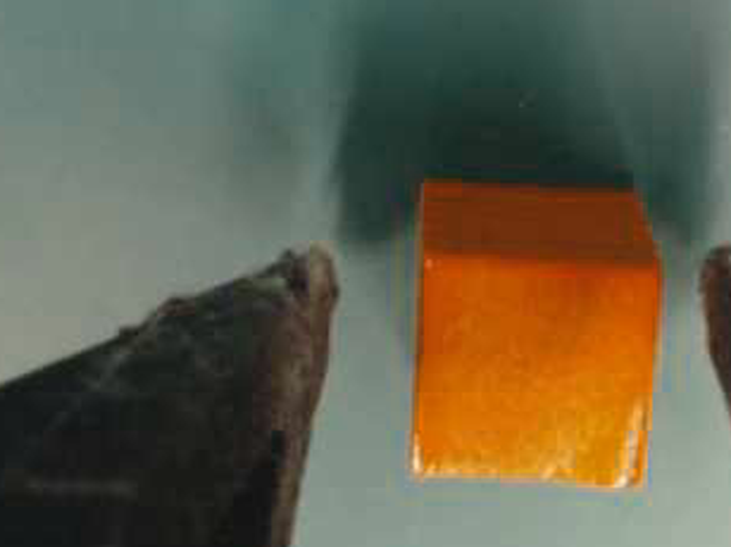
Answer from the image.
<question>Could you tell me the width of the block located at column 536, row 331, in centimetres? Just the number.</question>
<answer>2.5</answer>
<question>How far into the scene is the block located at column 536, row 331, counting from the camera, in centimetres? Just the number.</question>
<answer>15.6</answer>
